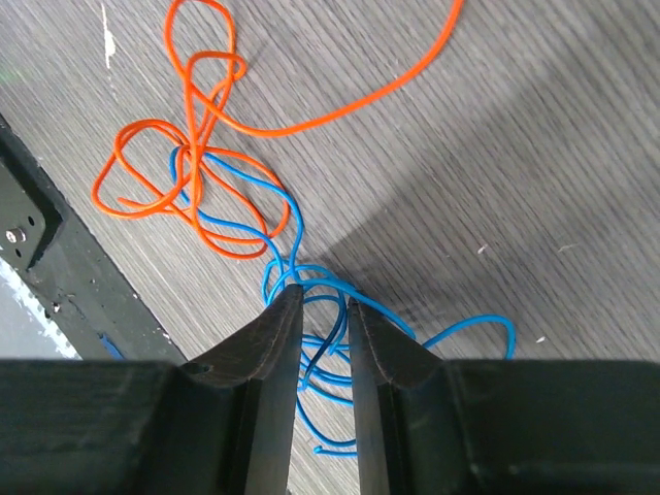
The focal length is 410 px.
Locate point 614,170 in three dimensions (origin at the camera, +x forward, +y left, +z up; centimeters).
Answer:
(10.0, -7.1, 1.9)

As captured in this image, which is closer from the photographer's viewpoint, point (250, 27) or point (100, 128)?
point (250, 27)

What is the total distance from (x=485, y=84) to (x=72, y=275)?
0.255 m

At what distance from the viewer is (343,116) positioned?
129mm

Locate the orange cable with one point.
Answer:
(206, 124)

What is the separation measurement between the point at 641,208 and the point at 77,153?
23.4 centimetres

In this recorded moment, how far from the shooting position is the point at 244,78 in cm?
14.1

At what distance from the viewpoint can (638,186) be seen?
99mm

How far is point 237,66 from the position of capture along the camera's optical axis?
0.140 metres

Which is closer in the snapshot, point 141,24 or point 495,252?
point 495,252

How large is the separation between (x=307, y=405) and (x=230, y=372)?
0.131 metres

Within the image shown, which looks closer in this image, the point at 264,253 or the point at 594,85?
the point at 594,85

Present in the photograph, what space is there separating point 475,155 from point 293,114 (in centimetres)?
6.2

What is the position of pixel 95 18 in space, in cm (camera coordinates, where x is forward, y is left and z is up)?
(16.3, 9.6, 9.3)

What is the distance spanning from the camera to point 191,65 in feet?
0.453

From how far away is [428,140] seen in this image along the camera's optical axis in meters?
0.119

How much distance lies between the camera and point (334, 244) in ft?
0.490

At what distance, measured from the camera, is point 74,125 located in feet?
0.644
